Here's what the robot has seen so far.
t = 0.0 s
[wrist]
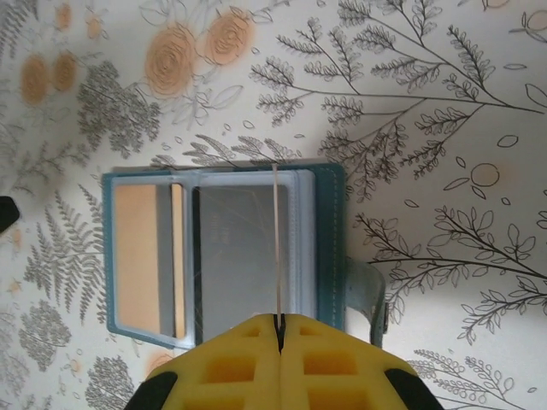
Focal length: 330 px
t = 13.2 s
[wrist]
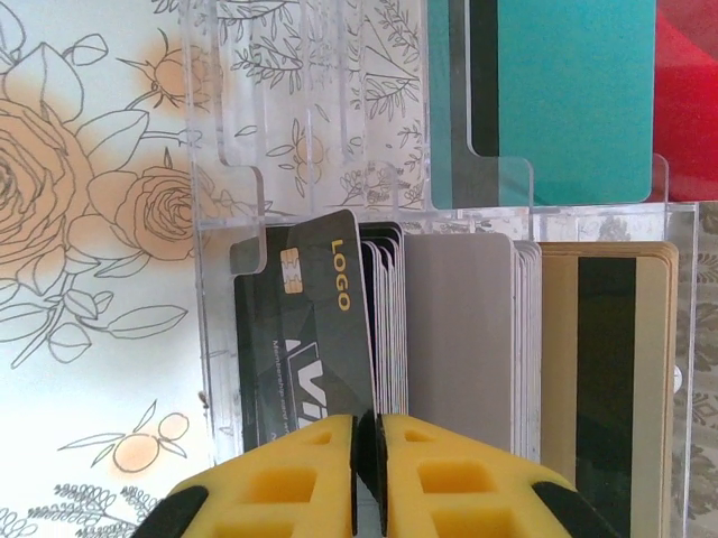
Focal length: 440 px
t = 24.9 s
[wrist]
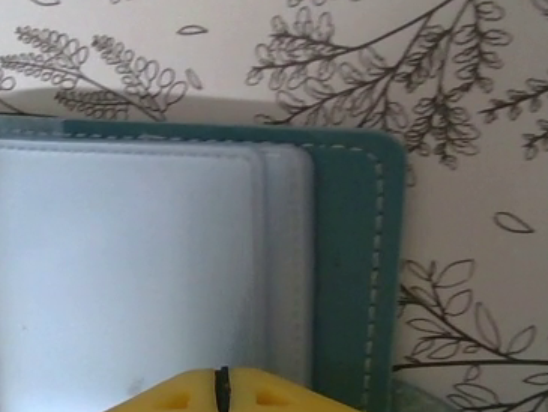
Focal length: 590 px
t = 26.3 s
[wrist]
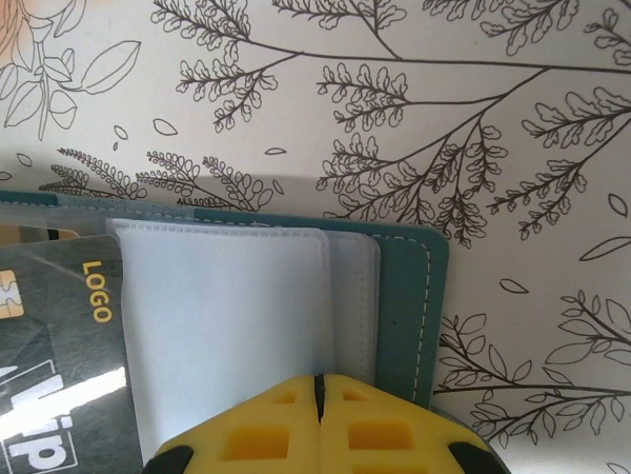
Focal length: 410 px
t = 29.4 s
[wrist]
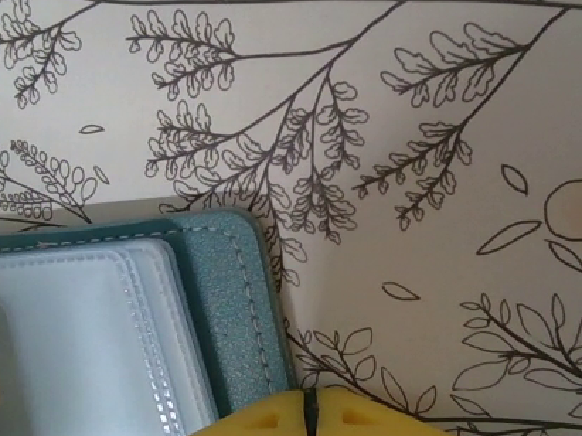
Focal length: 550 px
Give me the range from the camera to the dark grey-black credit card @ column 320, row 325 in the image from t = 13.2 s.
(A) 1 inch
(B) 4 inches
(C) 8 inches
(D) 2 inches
B
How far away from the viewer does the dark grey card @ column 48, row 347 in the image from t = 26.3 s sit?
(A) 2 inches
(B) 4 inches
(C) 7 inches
B
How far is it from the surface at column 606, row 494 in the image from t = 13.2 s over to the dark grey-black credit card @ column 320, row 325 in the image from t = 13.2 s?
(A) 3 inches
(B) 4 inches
A
